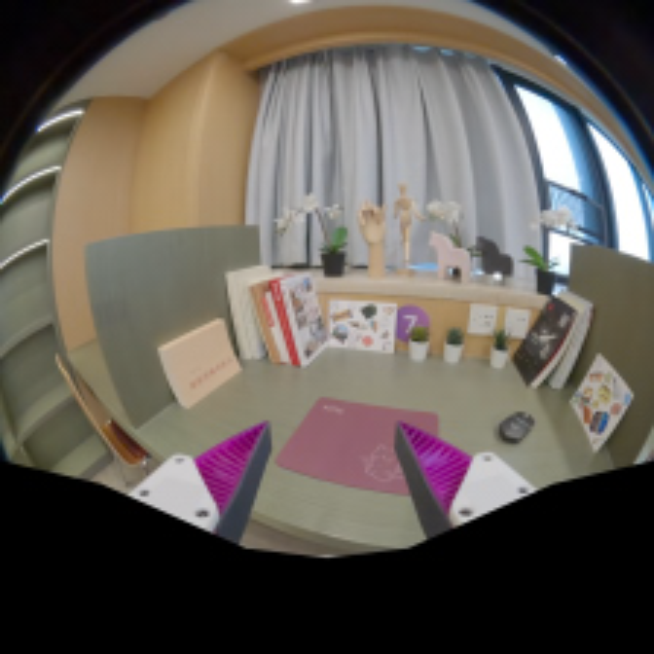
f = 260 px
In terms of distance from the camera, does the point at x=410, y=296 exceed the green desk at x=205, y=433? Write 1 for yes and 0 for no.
1
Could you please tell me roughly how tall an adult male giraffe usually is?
About 5 to 5.5 metres.
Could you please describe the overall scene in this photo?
This is a wide fisheye view of a tidy green desk in front of a curtained window, with books, small potted plants and a few desk items on it. A ledge behind the desk holds white flowers and decorative figures, and two gripper fingers with purple inner surfaces reach in from the bottom.
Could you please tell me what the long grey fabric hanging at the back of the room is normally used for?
It is a curtain, normally used to block light and give privacy at a window.
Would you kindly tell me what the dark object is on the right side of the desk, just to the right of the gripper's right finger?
It is a dark computer mouse.
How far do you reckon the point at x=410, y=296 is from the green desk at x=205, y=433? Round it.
25 inches
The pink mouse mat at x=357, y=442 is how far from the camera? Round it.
16 inches
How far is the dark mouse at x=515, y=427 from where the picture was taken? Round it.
14 inches
